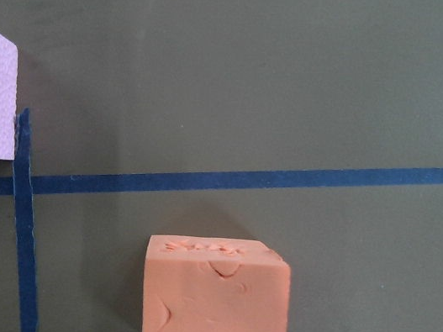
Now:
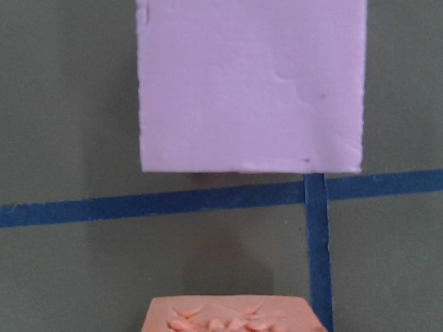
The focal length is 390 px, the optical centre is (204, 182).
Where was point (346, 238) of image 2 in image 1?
[48, 226]
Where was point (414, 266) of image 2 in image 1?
[105, 252]
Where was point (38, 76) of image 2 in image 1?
out of view
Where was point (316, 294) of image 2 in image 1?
[22, 272]
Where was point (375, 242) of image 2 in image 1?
[71, 230]
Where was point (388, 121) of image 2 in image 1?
[83, 134]
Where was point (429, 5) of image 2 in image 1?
[116, 48]
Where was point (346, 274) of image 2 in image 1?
[47, 256]
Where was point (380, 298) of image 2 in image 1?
[76, 278]
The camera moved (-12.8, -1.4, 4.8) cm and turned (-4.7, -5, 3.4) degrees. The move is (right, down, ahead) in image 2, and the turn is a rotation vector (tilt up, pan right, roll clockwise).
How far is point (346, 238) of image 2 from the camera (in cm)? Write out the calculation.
In image 1: (48, 226)
Lens distortion: small
With the camera's turn undone = (48, 226) rotated by (4.7, 5, -3.4) degrees = (89, 201)
Shift in x = 89 - 346 = -257 px
Pixels from centre = 89 - 204 = -115 px
Depth = (focal length · move right - pixels from centre · move ahead) / shift = (390 · (-12.8) - (-115) · 4.8) / (-257) = (-4992 - (-552)) / (-257) = -4440 / (-257) = 17.3 cm
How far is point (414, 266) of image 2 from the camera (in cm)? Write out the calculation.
In image 1: (105, 252)
Lens distortion: small
With the camera's turn undone = (105, 252) rotated by (4.7, 5, -3.4) degrees = (145, 223)
Shift in x = 145 - 414 = -269 px
Pixels from centre = 145 - 204 = -59 px
Depth = (focal length · move right - pixels from centre · move ahead) / shift = (390 · (-12.8) - (-59) · 4.8) / (-269) = (-4992 - (-283.2)) / (-269) = -4708.8 / (-269) = 17.5 cm
